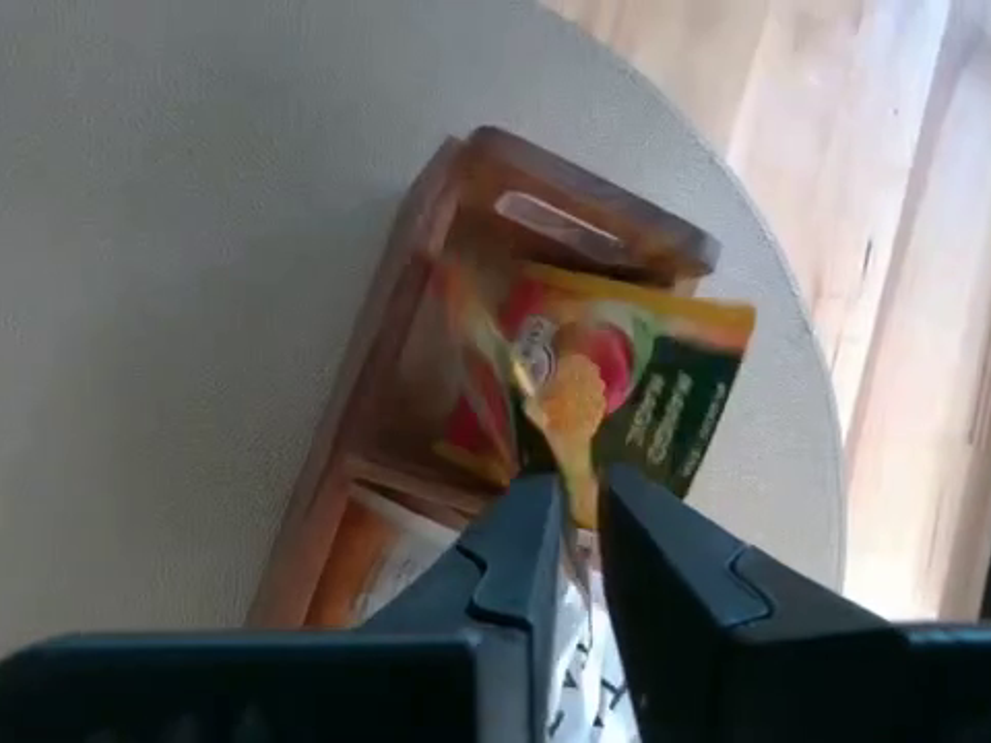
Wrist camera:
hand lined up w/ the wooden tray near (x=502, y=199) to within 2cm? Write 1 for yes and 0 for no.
0
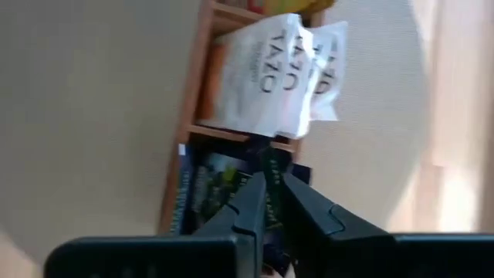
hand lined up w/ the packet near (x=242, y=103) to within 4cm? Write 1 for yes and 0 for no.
1
